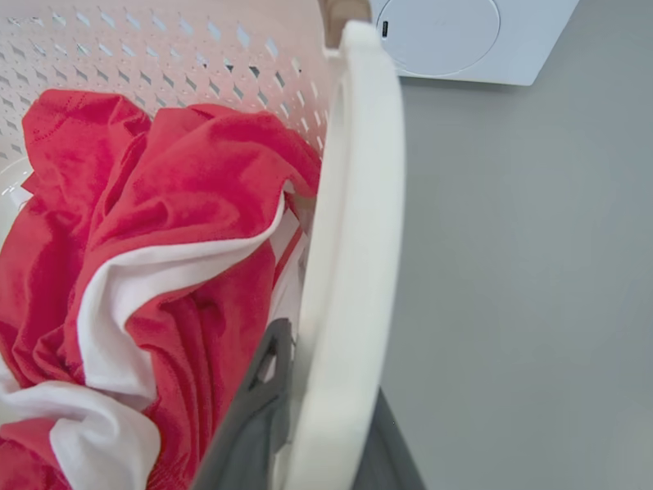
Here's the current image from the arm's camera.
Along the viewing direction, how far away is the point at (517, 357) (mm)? The point at (517, 357) sits about 198 millimeters away.
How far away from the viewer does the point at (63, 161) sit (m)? Estimated at 0.220 meters.
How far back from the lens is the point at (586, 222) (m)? Depth: 0.211 meters.
